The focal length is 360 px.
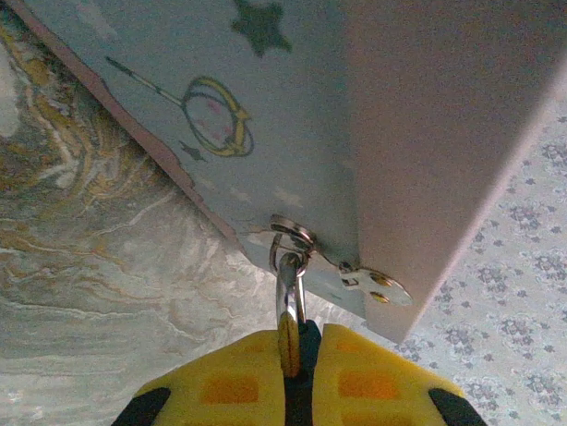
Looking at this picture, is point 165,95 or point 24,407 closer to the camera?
point 165,95

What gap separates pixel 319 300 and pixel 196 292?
0.21m

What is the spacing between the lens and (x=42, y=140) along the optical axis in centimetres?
8.3

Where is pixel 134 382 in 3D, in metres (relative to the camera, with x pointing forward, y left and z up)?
(0.155, 0.064, -0.072)

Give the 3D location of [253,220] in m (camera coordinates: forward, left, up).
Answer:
(0.106, 0.009, -0.002)

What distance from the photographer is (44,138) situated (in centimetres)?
8.3

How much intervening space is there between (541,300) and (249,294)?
61.17 inches

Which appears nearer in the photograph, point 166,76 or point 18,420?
point 166,76

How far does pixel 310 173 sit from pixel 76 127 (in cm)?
6.0

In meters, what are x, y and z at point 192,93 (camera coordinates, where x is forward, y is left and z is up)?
(0.063, 0.016, 0.021)

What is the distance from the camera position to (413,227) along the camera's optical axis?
62 mm

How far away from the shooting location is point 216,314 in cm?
19.0

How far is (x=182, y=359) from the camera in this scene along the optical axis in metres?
0.18

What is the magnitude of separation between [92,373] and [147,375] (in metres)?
0.03

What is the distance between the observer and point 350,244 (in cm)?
8.3

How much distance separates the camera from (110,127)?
3.74 inches

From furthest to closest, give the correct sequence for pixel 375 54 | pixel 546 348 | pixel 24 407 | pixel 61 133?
pixel 546 348 → pixel 24 407 → pixel 61 133 → pixel 375 54

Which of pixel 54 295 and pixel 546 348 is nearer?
pixel 54 295

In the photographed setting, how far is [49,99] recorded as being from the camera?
0.262ft

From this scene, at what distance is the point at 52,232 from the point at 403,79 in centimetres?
9.4

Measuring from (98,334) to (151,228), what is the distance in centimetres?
4.1

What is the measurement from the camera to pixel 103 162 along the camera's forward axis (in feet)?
0.32

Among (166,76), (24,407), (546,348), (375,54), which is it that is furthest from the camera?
(546,348)
